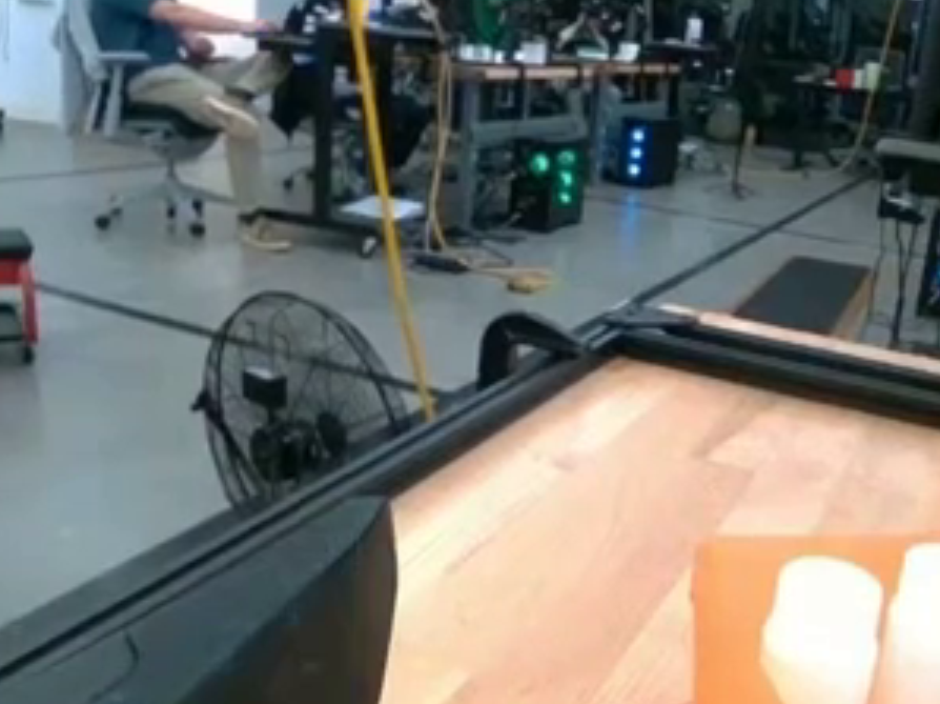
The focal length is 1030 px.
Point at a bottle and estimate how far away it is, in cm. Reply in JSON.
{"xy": [815, 655], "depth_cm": 33.9}
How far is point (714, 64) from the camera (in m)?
5.55
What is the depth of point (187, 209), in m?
4.79
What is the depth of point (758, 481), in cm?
61.0
